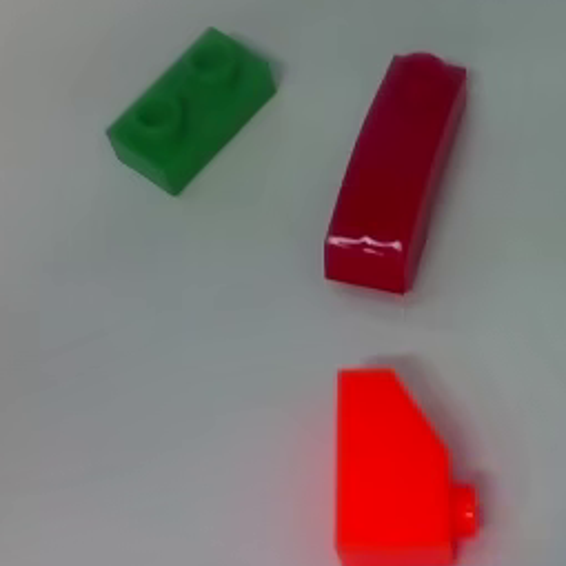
The span of the small green plastic block at pixel (211,92) from edge to edge is seventeen millimetres.
A gripper closing on the dark red block at pixel (374,240) needs an opening of about seventeen millimetres.
The depth of the small green plastic block at pixel (211,92) is two hundred sixty-three millimetres.
The distance of the dark red block at pixel (374,240) from the small green plastic block at pixel (211,92) is about forty-nine millimetres.
The depth at the dark red block at pixel (374,240) is two hundred forty-three millimetres.
